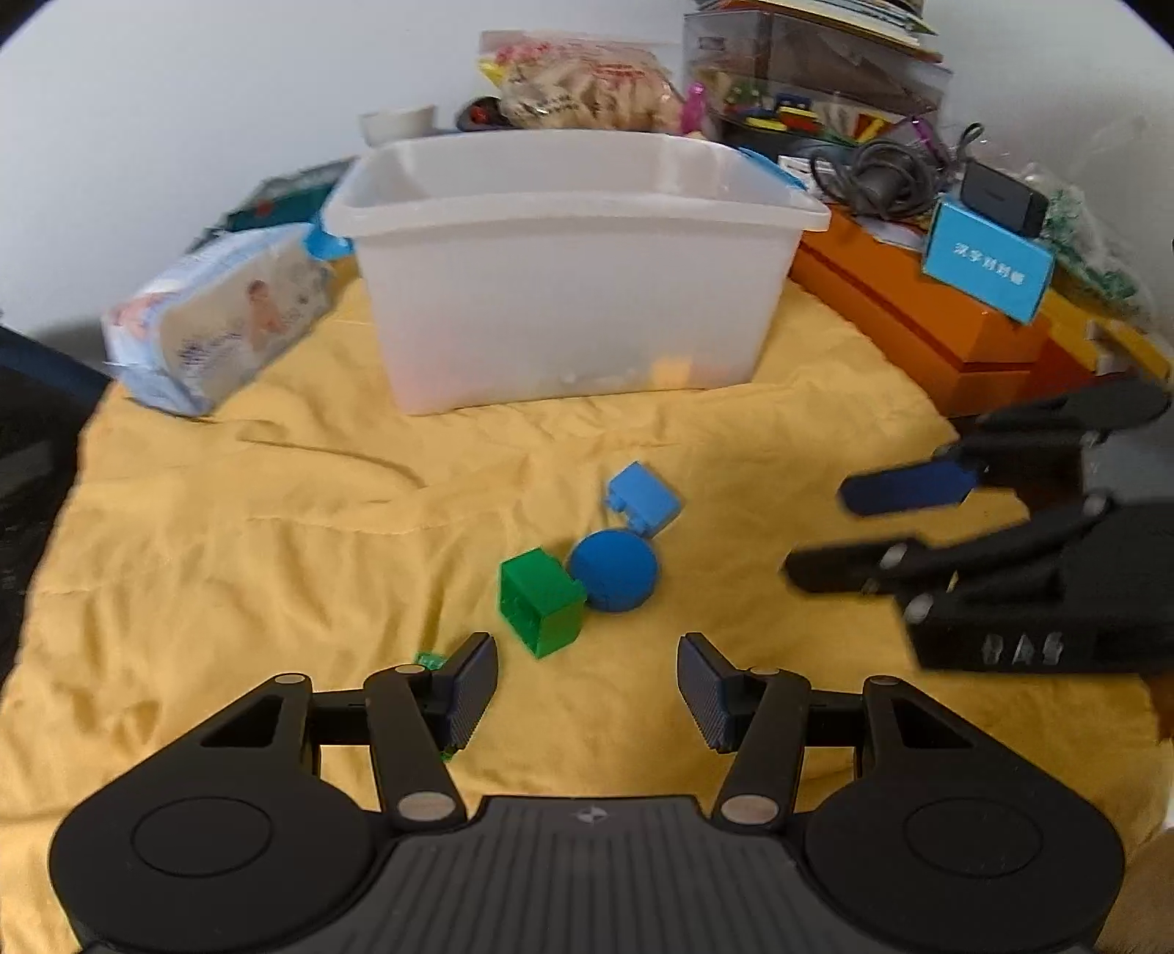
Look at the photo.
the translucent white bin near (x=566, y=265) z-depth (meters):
0.262
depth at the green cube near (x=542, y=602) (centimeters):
20.5
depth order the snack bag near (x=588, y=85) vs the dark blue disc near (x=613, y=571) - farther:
snack bag
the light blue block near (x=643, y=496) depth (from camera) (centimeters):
26.2
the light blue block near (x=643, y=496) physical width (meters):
0.035
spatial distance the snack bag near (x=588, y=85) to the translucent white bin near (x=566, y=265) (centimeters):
43.0
